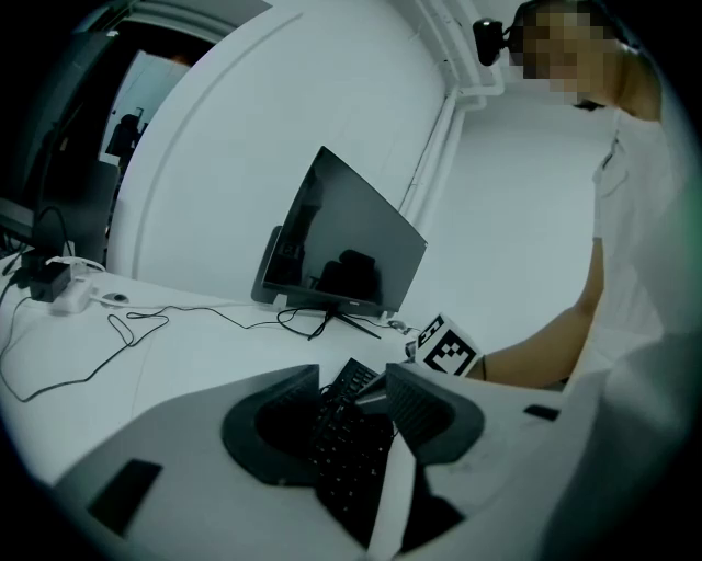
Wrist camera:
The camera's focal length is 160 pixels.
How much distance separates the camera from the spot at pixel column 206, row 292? About 43cm
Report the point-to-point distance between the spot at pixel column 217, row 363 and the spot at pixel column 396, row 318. About 102cm
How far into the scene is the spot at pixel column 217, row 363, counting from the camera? About 22cm
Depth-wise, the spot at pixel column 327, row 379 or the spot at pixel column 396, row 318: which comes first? The spot at pixel column 327, row 379
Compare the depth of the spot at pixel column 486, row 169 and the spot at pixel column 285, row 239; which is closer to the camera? The spot at pixel column 285, row 239
